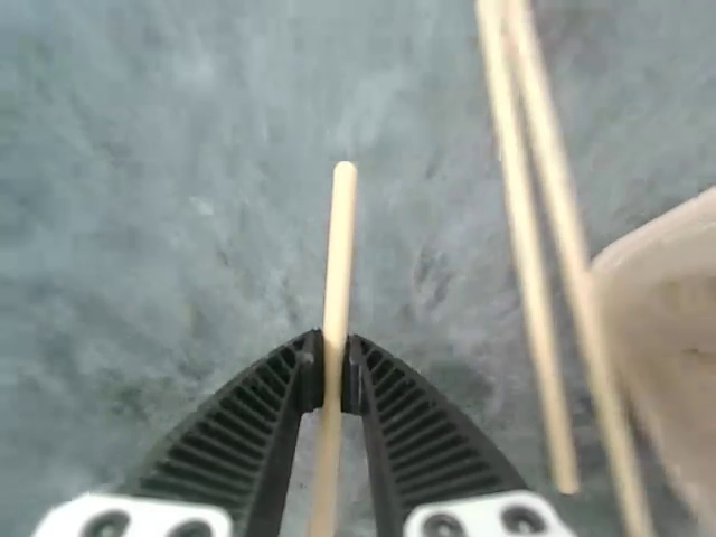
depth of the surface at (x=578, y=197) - 165 mm
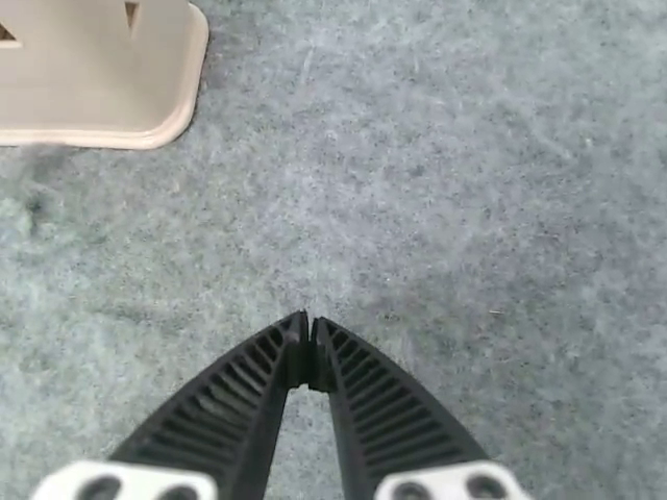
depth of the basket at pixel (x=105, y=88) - 160 mm
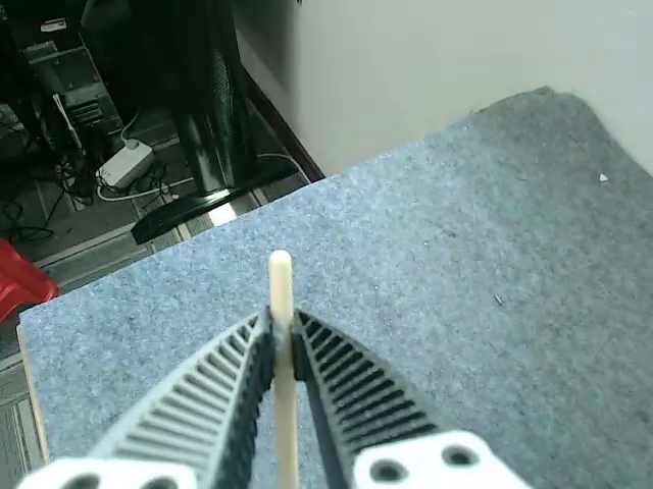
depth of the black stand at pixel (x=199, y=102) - 1068 mm
